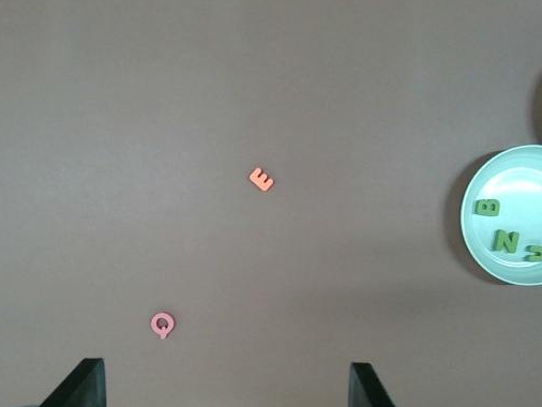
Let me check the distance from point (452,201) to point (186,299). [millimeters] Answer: 416 millimeters
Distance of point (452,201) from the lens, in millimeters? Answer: 618 millimeters
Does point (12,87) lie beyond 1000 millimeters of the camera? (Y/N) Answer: N
